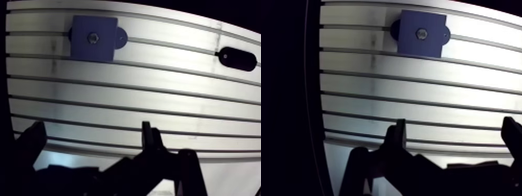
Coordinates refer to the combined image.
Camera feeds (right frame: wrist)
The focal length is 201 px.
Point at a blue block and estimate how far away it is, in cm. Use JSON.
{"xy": [408, 44], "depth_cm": 32.2}
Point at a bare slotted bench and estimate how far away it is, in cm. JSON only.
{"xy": [460, 94], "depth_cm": 43.3}
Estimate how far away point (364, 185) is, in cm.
9.2
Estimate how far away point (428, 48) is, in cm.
32.5
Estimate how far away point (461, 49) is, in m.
0.396
